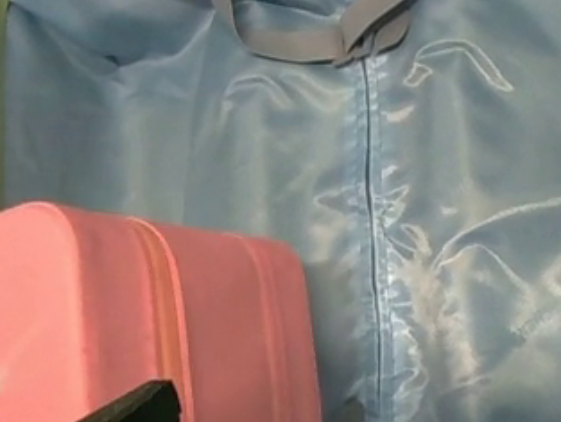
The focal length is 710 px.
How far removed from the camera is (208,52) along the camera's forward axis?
1.710 ft

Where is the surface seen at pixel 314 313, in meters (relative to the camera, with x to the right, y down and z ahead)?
(0.022, 0.066, 0.455)

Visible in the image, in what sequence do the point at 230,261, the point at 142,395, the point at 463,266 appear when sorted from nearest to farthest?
the point at 142,395 → the point at 230,261 → the point at 463,266

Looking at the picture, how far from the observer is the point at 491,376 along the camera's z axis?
394mm

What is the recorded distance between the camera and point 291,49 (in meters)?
0.49

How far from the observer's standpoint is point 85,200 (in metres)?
0.52

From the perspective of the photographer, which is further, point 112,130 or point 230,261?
point 112,130

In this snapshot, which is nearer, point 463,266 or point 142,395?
point 142,395

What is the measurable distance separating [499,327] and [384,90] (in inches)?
6.75

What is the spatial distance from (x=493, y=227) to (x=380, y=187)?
81 millimetres

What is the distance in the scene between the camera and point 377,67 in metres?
0.47

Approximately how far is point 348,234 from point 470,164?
9.1 cm

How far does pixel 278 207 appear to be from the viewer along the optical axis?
1.570 feet

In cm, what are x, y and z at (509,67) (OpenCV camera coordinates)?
(14.0, -8.8, 42.6)

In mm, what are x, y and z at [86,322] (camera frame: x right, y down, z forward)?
(-67, 39, 258)

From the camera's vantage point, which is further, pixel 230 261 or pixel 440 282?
pixel 440 282

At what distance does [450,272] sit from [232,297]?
155mm

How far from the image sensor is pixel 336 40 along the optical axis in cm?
48.3

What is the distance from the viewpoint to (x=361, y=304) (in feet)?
1.47

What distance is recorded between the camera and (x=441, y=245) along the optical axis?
16.57 inches

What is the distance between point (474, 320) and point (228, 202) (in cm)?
18.8

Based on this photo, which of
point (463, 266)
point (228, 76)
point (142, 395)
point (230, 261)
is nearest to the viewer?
point (142, 395)

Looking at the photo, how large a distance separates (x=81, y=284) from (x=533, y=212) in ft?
0.87
